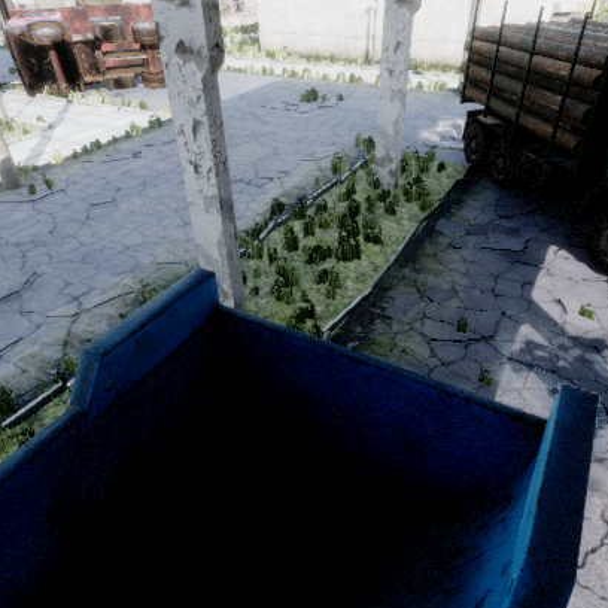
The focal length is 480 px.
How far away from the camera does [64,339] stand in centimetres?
827

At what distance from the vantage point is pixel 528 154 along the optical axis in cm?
1099

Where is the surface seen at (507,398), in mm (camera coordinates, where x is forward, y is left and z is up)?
(6865, -2956, -1377)

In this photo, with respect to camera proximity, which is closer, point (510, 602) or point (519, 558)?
point (510, 602)

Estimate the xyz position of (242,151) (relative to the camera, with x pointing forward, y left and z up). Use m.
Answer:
(15.93, 2.04, 5.07)

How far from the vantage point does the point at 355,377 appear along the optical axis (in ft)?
11.1

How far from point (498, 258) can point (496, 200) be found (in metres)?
2.86

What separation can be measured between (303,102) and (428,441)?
65.7 ft

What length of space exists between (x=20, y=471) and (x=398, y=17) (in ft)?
37.7

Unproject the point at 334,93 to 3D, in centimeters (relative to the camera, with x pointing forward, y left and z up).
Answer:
(2198, -143, 966)

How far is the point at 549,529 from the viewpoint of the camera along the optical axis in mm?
1982

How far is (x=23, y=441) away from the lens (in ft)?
20.4

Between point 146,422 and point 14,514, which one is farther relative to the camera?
point 146,422

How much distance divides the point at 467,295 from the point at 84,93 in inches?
884

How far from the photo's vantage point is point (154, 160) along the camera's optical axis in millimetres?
15459

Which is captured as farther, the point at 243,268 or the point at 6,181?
the point at 6,181

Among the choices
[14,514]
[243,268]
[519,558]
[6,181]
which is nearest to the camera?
[519,558]

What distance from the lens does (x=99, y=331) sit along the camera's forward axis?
331 inches

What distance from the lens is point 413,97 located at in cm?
2109

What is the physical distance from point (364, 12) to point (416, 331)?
81.3ft

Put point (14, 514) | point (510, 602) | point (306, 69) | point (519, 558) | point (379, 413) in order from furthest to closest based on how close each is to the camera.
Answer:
point (306, 69)
point (379, 413)
point (14, 514)
point (519, 558)
point (510, 602)

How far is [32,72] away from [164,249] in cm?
1778

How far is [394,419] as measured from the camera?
3.40 meters
